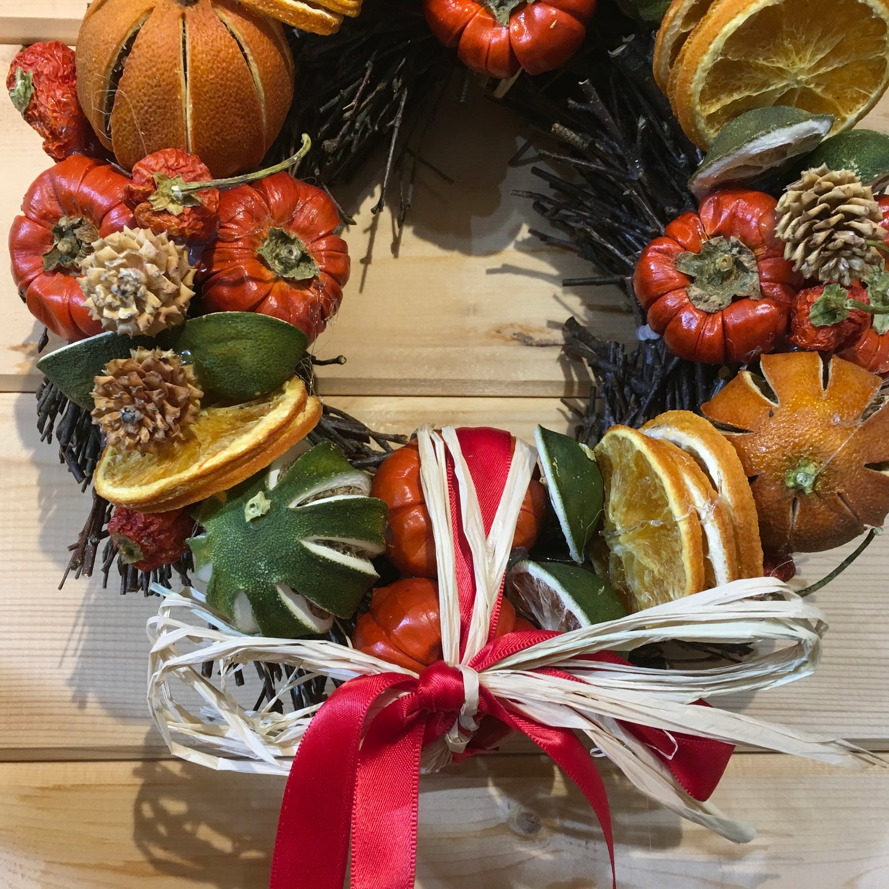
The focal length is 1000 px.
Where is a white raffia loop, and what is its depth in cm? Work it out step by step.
Position in the image: (511, 679)
Edges: (154, 658), (815, 663)
Span in pixels = √((815 - 154)² + (663 - 658)²) = 661 px
True span ≈ 19.8 cm
Distance from the camera = focal length · true span / span in pixels = 1000 · 19.8 / 661 = 30.0 cm
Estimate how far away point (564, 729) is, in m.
0.31
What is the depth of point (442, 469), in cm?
31.8
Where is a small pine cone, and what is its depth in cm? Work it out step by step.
Position in the image: (137, 282)
Edges: (81, 269), (193, 295)
Span in pixels = √((193 - 81)² + (295 - 269)²) = 115 px
True span ≈ 3.3 cm
Distance from the camera = focal length · true span / span in pixels = 1000 · 3.3 / 115 = 28.7 cm
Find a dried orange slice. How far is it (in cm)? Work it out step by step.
Position in the image: (209, 451)
Edges: (102, 496), (319, 405)
Span in pixels = √((319 - 102)² + (496 - 405)²) = 235 px
True span ≈ 7.1 cm
Distance from the camera = focal length · true span / span in pixels = 1000 · 7.1 / 235 = 30.2 cm
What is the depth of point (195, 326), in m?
0.30
